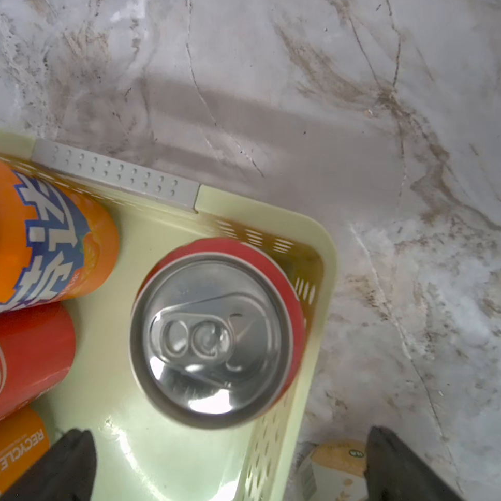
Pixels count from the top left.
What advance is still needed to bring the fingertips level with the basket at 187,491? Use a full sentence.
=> Along where the gripper points, the separation between its tips and the basket at 187,491 is 75 millimeters.
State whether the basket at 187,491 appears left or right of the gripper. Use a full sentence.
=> In the photo, the basket at 187,491 is found to the left of the gripper.
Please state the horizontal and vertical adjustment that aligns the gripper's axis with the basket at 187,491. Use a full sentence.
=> To line the gripper up with the basket at 187,491 in its own frame, it should move 29 millimeters left and 148 millimeters down.
